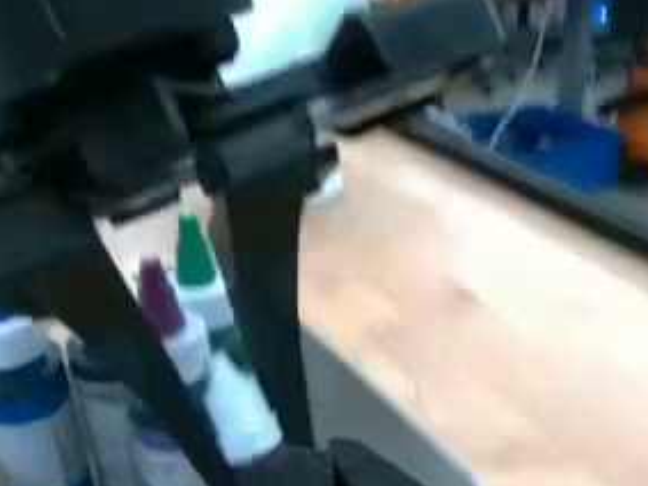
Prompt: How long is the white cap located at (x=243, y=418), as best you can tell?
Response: around 1.1in

